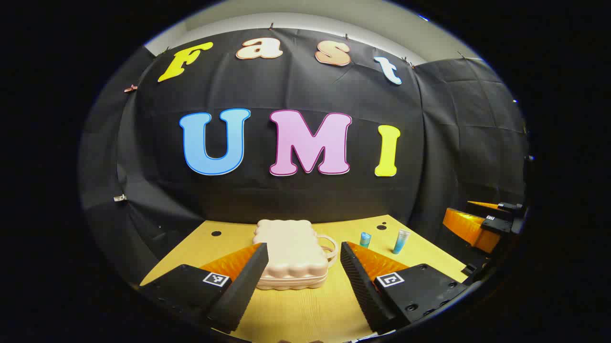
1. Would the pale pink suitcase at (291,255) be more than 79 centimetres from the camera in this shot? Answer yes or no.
no
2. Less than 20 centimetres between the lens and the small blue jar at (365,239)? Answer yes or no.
no
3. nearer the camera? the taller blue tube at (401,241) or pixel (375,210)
the taller blue tube at (401,241)
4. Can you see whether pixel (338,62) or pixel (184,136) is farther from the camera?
pixel (338,62)
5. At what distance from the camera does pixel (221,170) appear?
~58.4 centimetres
